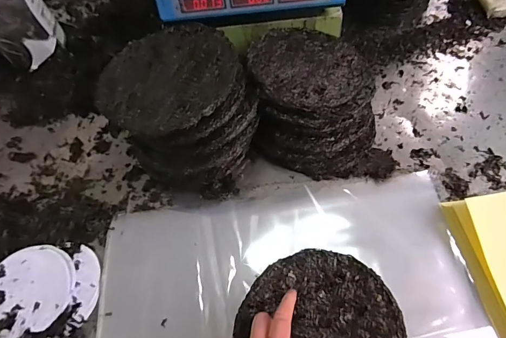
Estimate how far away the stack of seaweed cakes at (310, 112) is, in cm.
59.6
